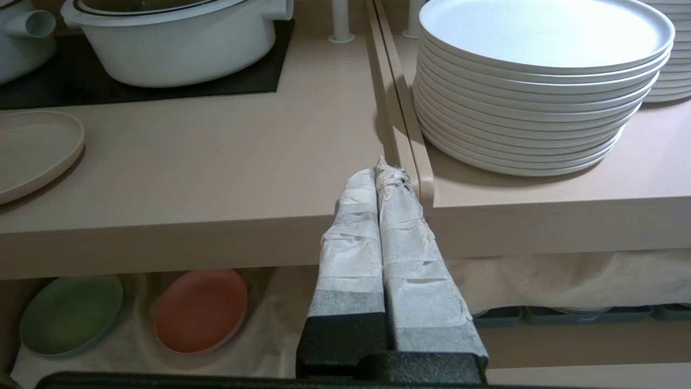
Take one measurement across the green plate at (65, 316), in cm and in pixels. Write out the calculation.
Physical size: about 19.6 cm
Opposite edges: (21, 319), (120, 314)
Size in pixels = sqrt((120 - 21)^2 + (319 - 314)^2) = 99 px
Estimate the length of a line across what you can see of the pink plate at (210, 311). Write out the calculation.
Physical size: about 19.6 cm
Opposite edges: (154, 314), (247, 310)
Size in pixels = sqrt((247 - 154)^2 + (314 - 310)^2) = 93 px
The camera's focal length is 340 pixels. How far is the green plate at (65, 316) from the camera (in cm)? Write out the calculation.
Distance from the camera = focal length * physical size / size in pixels = 340 * 19.6 / 99 = 67.3 cm
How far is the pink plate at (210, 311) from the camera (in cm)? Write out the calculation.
Distance from the camera = focal length * physical size / size in pixels = 340 * 19.6 / 93 = 71.7 cm
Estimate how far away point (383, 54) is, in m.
0.558
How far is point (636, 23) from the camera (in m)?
0.347
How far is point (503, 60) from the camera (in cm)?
29.1
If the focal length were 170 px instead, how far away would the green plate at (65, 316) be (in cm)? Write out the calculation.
Distance from the camera = focal length * physical size / size in pixels = 170 * 19.6 / 99 = 33.7 cm
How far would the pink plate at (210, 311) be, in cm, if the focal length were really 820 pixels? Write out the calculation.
Distance from the camera = focal length * physical size / size in pixels = 820 * 19.6 / 93 = 172.8 cm
